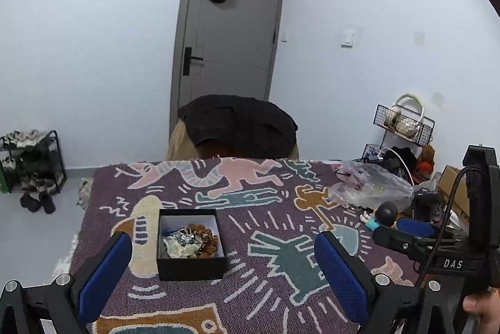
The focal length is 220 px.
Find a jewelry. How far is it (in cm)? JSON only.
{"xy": [192, 240], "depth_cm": 35.3}
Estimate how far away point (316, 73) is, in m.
1.30
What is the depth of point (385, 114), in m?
0.75
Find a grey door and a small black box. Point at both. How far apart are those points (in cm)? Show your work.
Grey door: at (227, 39), depth ≈ 157.6 cm
Small black box: at (190, 264), depth ≈ 29.5 cm
Offset in the image plane ≈ 120.6 cm
Depth offset = 157.6 − 29.5 = 128.1 cm
Straight-line distance = √(offset in the image plane² + depth offset²) = √(120.6² + 128.1²) = 175.9 cm
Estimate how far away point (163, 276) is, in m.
0.30
